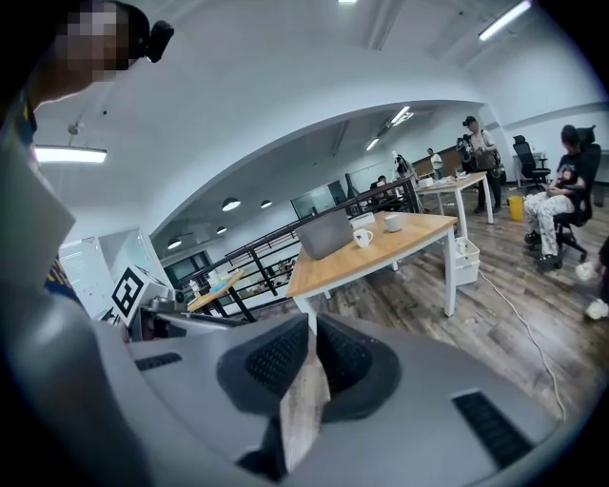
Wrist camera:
1. Which lies at a shorter distance from the camera: pixel (392, 322) or pixel (439, 262)?
pixel (392, 322)
2. Straight-line distance, pixel (439, 262) to pixel (255, 301) (cm)?
265
3. Please report the distance between the lens and pixel (255, 301). (in cm)
217
4. What is the depth value of pixel (216, 161) (cm)?
174
5. Need depth of pixel (389, 313) from the camera. (in cm)
111
6. Of pixel (400, 244) and pixel (215, 139), which sits deeper in the scene?
pixel (215, 139)
7. How far apart are pixel (216, 161) and pixel (215, 139) in real space, point to point (cm)?
37
